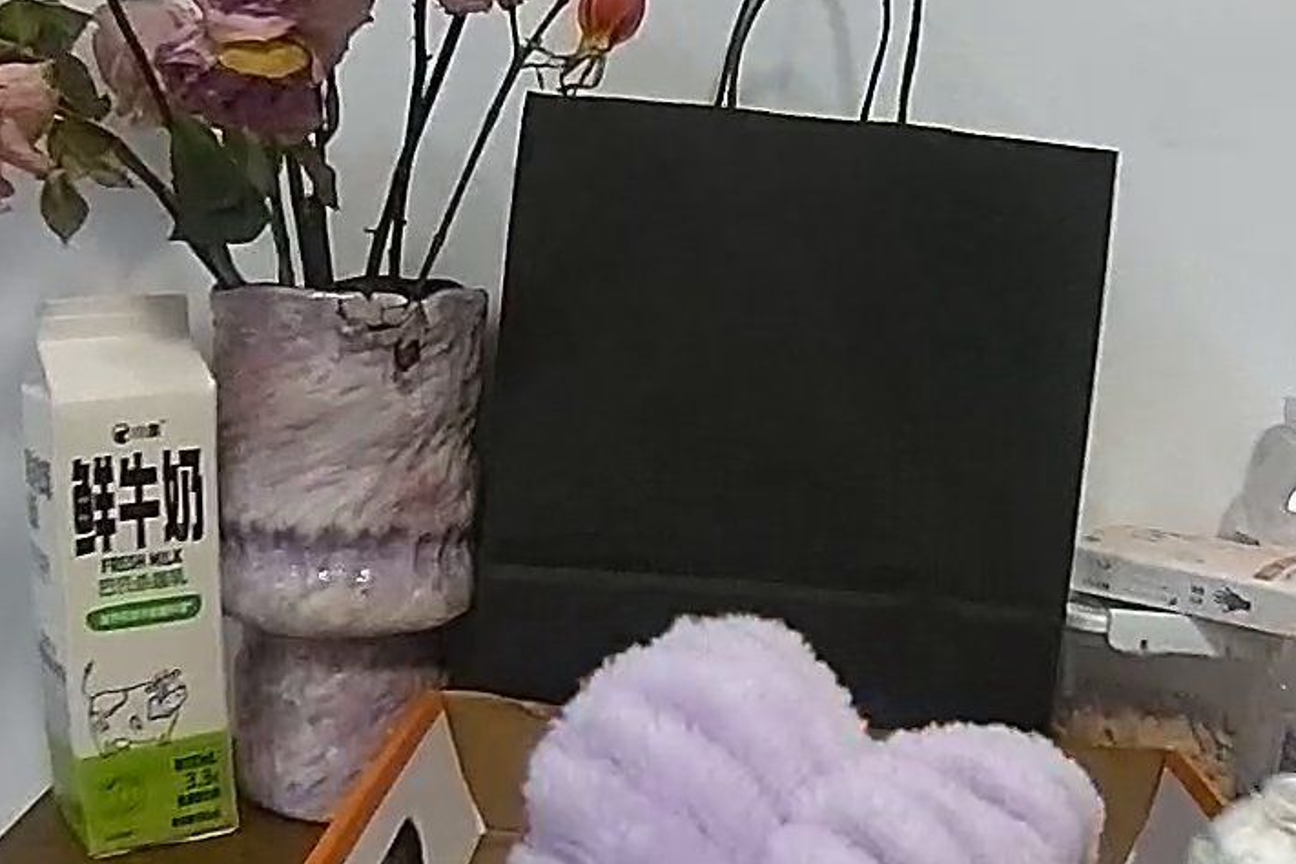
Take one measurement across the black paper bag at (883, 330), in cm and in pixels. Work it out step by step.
True size ~ 25.1 cm
Edges: (503, 285), (1099, 357)
Apparent size = sqrt((1099 - 503)**2 + (357 - 285)**2) = 600 px
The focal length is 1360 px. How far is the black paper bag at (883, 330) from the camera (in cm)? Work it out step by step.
Depth = focal length * true size / apparent size = 1360 * 25.1 / 600 = 56.9 cm
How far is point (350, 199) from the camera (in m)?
0.642
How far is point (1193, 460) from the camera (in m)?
0.699
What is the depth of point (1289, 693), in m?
0.681
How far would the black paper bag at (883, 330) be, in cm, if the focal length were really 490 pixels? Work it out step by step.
Depth = focal length * true size / apparent size = 490 * 25.1 / 600 = 20.5 cm
